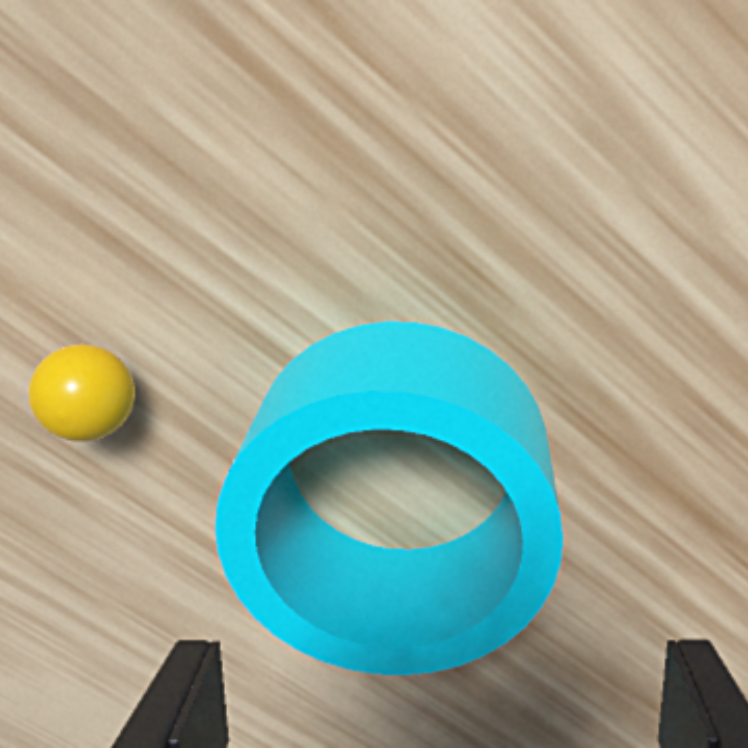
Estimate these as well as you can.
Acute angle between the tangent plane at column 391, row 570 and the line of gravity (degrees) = 0
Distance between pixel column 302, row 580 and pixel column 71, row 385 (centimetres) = 9.0
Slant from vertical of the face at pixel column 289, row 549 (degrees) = 0
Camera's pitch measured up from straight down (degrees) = 26
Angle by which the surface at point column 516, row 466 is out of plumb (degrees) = 90
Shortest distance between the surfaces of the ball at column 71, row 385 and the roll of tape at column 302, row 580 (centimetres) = 3.6
